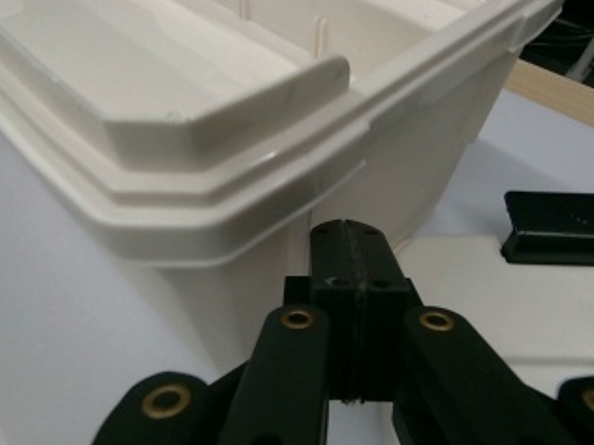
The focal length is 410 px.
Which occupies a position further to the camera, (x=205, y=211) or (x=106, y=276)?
(x=106, y=276)

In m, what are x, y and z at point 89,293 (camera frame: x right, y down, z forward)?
(-0.103, 0.035, 0.203)

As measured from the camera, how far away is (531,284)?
0.181 m

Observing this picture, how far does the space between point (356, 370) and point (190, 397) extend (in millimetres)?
32

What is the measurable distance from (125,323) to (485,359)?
0.176 meters

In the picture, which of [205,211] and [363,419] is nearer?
[205,211]

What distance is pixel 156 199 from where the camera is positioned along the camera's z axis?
0.218 feet

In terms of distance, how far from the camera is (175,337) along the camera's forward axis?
189 millimetres

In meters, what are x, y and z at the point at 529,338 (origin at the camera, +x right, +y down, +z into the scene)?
(0.096, 0.048, 0.167)

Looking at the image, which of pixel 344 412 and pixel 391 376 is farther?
pixel 344 412

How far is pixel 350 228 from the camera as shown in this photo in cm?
10.0

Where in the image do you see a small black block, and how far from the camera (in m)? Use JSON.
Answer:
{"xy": [583, 228], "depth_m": 0.181}

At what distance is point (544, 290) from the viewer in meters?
0.179

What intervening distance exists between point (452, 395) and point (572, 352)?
14.7 centimetres

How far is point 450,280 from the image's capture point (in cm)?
18.2

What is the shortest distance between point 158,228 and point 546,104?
36.4 cm

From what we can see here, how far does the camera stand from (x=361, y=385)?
7.5 centimetres

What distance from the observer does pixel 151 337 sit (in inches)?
7.49
